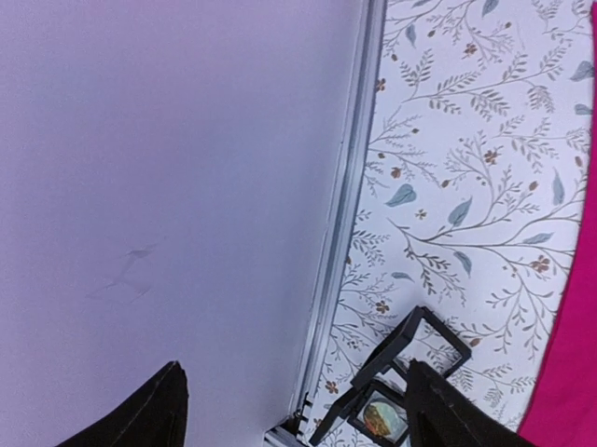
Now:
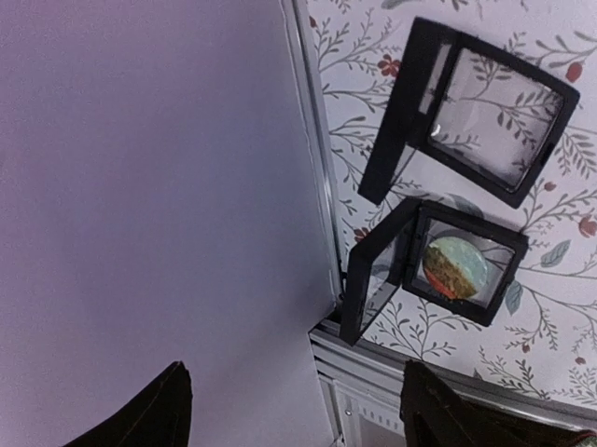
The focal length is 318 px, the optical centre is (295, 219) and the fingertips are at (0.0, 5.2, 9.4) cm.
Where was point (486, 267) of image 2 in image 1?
[399, 422]
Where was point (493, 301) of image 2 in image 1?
[399, 440]
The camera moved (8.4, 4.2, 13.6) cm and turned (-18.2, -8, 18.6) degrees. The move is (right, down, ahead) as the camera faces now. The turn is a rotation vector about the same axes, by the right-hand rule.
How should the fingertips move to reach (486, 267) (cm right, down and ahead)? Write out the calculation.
Same point in image 1: (399, 422)
Lens distortion: too large to triangulate
Depth by eye ≈ 15.8 cm
Right of the camera ≈ 10.9 cm
Down from the camera ≈ 2.8 cm
From the fingertips = (right, down, depth) − fingertips = (10.9, 2.8, 15.8) − (0.0, 5.2, 9.4) = (10.9, -2.4, 6.4) cm
Between the fingers? no
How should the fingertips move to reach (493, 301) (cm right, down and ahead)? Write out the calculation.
Same point in image 1: (399, 440)
Lens distortion: too large to triangulate
Depth by eye ≈ 16.7 cm
Right of the camera ≈ 12.3 cm
Down from the camera ≈ 5.1 cm
From the fingertips = (right, down, depth) − fingertips = (12.3, 5.1, 16.7) − (0.0, 5.2, 9.4) = (12.3, -0.1, 7.3) cm
Between the fingers? no
